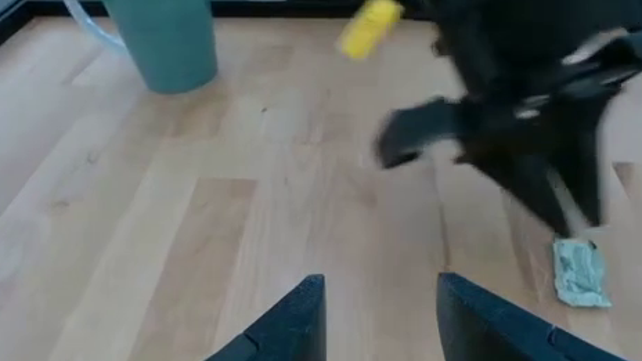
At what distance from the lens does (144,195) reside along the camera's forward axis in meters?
0.35

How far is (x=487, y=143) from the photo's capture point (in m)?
0.24

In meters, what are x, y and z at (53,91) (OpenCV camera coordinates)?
(-0.270, -0.089, 0.467)

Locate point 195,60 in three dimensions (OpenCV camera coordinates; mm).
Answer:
(-119, -114, 440)

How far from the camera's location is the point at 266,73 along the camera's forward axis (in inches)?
18.54

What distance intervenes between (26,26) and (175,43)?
0.29 m

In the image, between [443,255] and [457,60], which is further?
[443,255]

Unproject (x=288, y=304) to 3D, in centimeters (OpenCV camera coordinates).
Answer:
(-0.6, 2.4, 8.6)

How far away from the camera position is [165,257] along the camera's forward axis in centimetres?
30.6

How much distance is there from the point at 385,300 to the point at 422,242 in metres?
0.05

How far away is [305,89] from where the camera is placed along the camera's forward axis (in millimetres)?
446

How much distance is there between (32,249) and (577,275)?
0.37 metres

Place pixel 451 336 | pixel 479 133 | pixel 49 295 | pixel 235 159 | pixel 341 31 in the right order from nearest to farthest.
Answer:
pixel 451 336 < pixel 479 133 < pixel 49 295 < pixel 235 159 < pixel 341 31

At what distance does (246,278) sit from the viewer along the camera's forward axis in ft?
0.95

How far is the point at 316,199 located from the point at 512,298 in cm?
15.2

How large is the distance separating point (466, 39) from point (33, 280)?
31.2 centimetres

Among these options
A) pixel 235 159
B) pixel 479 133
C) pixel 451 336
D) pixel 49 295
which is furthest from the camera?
pixel 235 159

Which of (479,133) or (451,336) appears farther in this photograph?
(479,133)

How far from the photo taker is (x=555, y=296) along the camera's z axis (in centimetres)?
26.6

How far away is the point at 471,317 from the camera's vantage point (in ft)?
0.27

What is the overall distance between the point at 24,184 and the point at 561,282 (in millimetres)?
407

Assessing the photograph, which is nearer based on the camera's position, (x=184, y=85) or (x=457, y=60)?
(x=457, y=60)

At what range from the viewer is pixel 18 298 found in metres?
0.29
